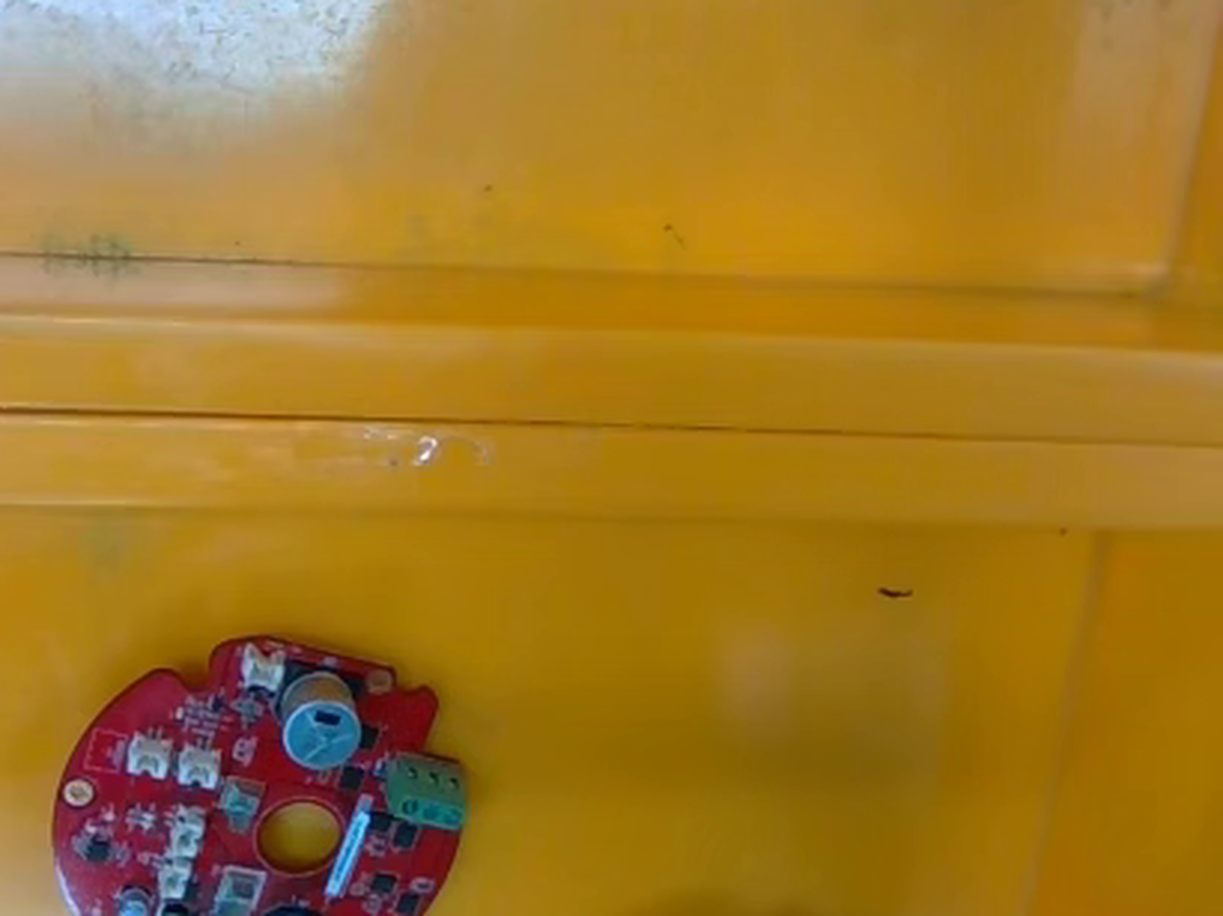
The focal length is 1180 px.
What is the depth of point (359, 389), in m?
0.184
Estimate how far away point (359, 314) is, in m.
0.189
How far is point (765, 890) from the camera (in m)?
0.289
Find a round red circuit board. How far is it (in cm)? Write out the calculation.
Location: (165, 813)
Edges: (58, 862), (452, 764)
Apparent size = √((452 - 58)² + (862 - 764)²) = 406 px
Real size ≈ 9.1 cm
Depth = focal length × real size / apparent size = 1180 × 9.1 / 406 = 26.4 cm
